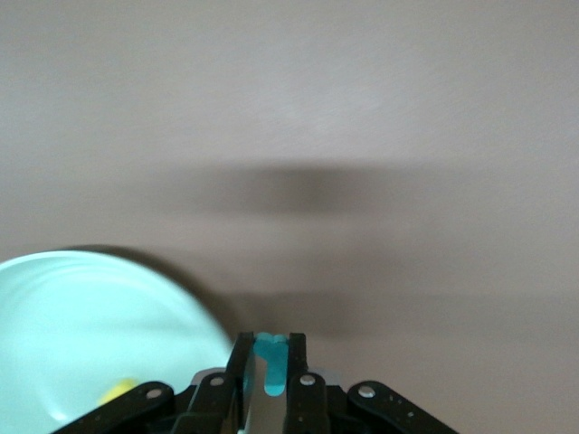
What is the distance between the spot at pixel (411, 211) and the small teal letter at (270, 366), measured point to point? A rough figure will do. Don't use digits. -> Twelve centimetres.
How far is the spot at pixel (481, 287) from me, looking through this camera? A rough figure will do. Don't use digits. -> Twenty-two centimetres.
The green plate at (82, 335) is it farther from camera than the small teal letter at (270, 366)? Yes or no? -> Yes.
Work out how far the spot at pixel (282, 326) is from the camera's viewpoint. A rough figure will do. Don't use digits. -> Twenty-three centimetres.
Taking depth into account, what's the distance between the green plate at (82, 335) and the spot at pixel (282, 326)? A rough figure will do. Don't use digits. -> Thirteen centimetres.
